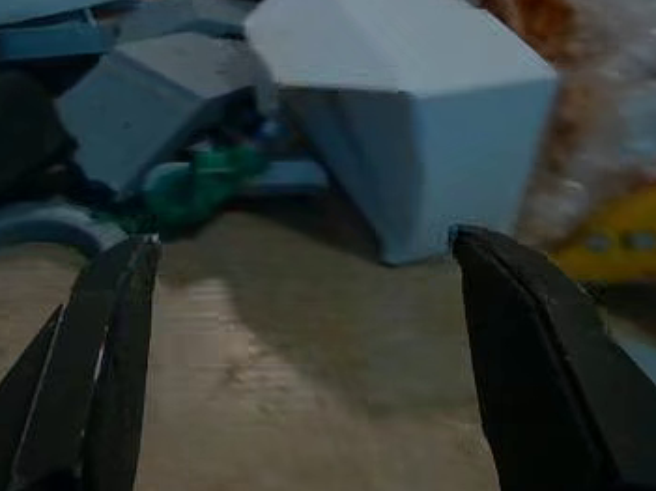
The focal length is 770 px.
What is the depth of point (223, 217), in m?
0.241
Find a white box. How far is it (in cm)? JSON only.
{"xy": [417, 94], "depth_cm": 19.5}
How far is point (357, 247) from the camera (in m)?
0.233
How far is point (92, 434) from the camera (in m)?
0.071
